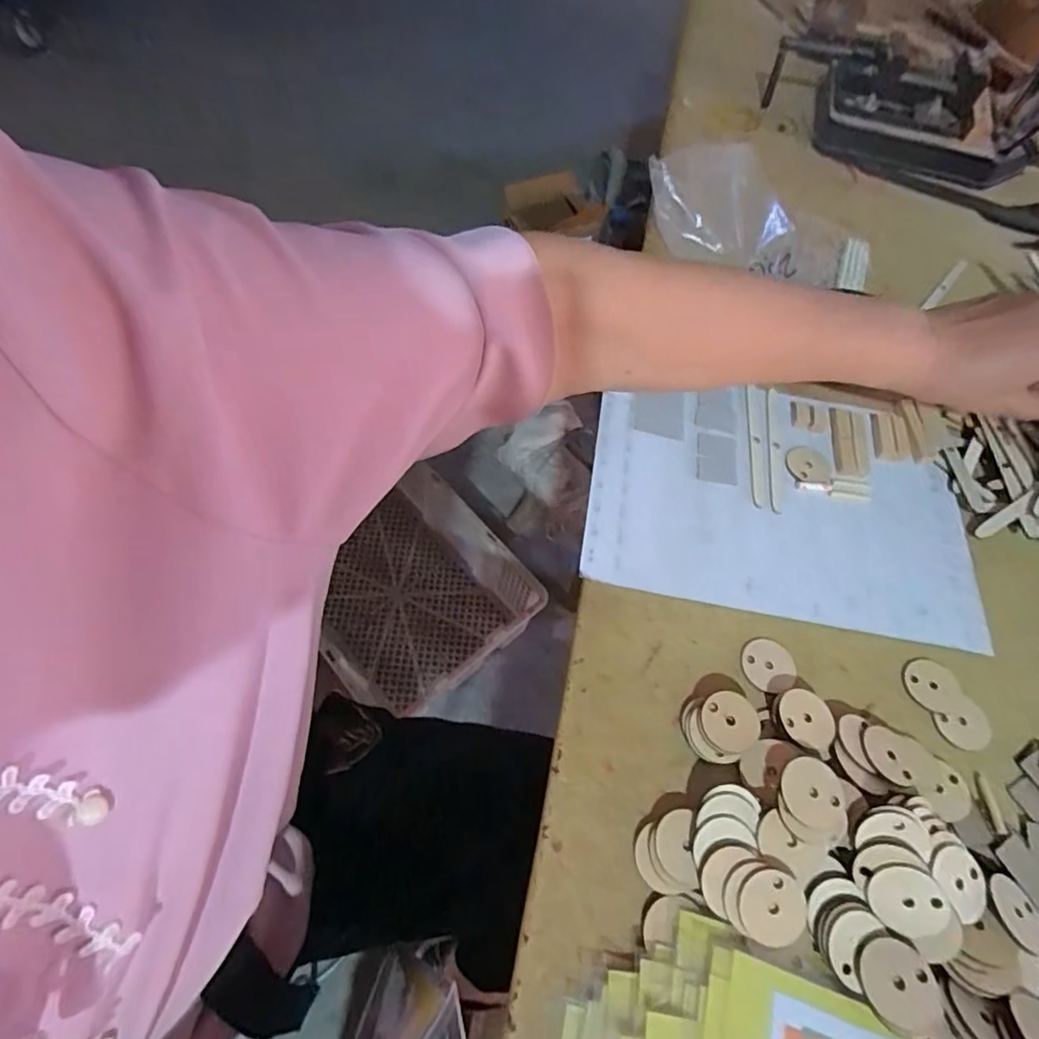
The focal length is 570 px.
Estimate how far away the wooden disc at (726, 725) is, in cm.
33.3
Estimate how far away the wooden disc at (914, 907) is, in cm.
28.3
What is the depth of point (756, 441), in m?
0.45
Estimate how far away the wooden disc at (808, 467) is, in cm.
44.6
